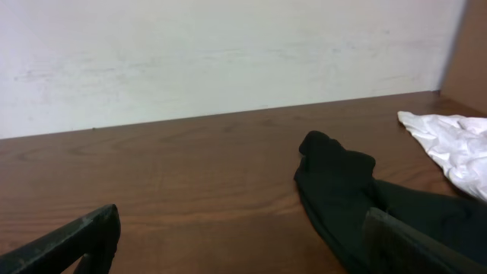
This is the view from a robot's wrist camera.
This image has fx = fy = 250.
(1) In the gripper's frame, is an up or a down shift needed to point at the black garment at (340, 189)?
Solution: down
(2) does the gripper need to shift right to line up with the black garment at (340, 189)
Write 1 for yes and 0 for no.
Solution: 1
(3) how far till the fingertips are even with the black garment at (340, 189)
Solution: 181 millimeters
